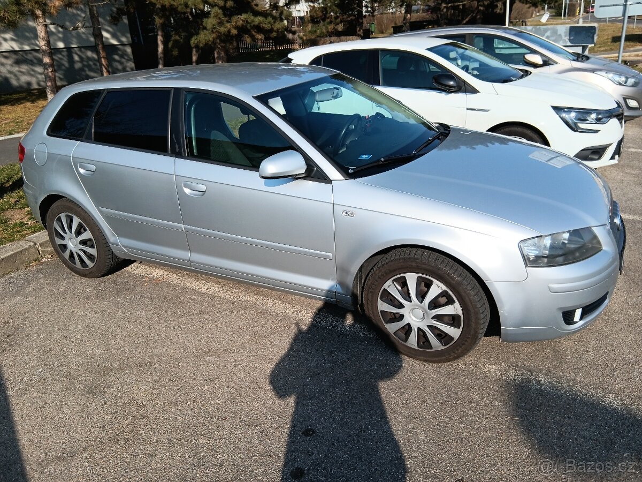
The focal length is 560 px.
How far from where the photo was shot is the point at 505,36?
873 cm

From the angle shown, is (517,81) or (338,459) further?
(517,81)

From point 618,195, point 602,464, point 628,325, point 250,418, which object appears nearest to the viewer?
point 602,464

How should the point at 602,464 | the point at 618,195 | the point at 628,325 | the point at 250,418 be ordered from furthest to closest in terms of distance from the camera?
1. the point at 618,195
2. the point at 628,325
3. the point at 250,418
4. the point at 602,464

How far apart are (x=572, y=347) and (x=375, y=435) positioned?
56.0 inches

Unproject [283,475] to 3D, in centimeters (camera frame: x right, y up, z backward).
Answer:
(-17, -110, -263)

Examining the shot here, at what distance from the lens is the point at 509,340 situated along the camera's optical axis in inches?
125

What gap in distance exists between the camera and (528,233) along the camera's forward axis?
2.94 meters

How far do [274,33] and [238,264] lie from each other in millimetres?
16021

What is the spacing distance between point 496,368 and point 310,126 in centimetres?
189

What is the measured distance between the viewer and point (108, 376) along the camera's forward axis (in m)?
3.48

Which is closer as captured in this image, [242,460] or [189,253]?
[242,460]

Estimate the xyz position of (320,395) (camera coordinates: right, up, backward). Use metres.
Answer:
(0.00, -0.87, -3.16)

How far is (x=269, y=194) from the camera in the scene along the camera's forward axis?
3541 mm

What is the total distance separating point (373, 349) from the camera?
353 centimetres

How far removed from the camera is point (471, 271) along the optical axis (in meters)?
3.09

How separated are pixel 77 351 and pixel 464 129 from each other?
129 inches

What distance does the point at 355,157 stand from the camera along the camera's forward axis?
3.58 meters

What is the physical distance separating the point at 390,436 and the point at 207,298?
6.64 ft

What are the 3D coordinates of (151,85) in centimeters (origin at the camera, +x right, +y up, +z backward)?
(-125, 115, -415)

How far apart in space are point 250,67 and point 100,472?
123 inches

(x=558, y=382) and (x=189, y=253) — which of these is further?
(x=189, y=253)

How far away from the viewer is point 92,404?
3238mm
